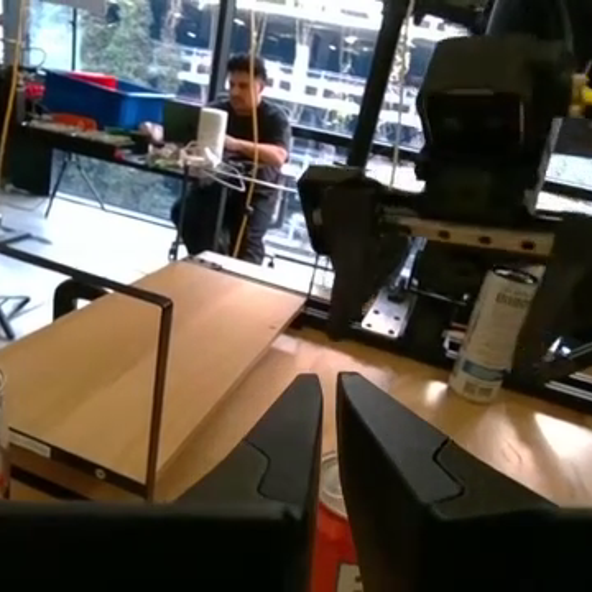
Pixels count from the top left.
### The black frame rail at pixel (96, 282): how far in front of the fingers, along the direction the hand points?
about 20.5 centimetres

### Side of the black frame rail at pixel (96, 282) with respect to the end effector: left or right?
left

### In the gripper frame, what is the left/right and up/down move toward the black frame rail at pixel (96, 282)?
11.7 centimetres to the left, 4.2 centimetres down

